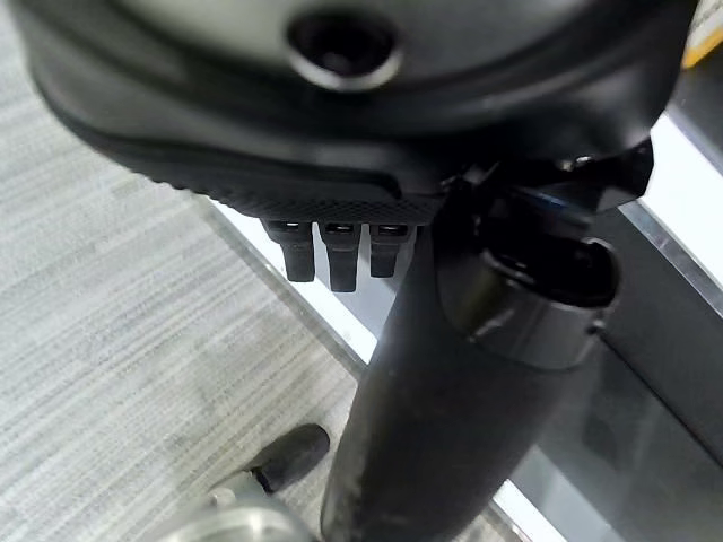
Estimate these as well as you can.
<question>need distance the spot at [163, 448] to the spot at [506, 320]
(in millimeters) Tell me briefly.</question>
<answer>The distance is about 593 mm.</answer>
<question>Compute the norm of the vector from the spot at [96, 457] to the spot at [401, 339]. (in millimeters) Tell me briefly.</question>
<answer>Around 598 mm.</answer>
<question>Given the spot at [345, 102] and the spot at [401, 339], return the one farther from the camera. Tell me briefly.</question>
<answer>The spot at [401, 339], it's more distant.</answer>
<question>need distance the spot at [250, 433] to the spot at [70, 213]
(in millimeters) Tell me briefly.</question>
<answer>I get 452 mm.</answer>
